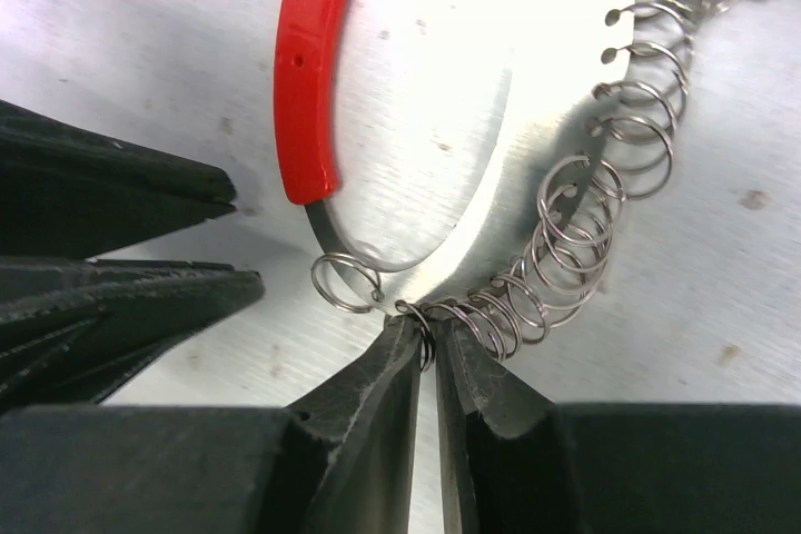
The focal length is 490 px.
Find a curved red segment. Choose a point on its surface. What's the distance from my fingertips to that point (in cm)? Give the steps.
Where the fingertips would meet: at (426, 325), depth ≈ 14.9 cm
Curved red segment: at (299, 138), depth ≈ 14.2 cm
Forward = object depth - fingertip depth = 14.2 - 14.9 = -0.7 cm
Right of the fingertips ≈ -3.7 cm
Down from the fingertips ≈ -5.6 cm
Total distance = √(forward² + right² + down²) = √((-0.7)² + (-3.7)² + (-5.6)²) = 6.7 cm
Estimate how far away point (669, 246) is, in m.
0.128
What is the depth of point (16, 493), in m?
0.030
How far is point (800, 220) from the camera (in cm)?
11.8
